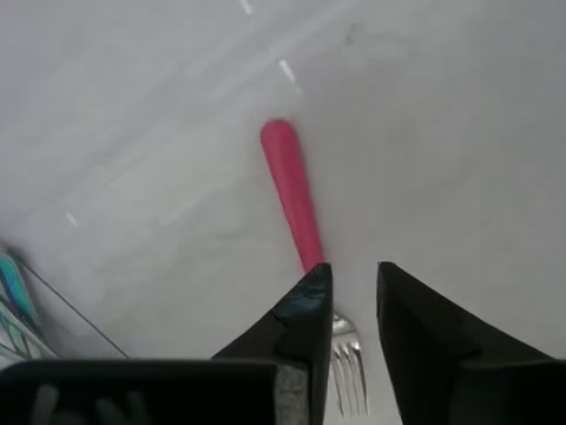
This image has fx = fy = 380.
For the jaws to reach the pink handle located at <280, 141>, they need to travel 3cm to the left, 2cm up and 11cm forward.
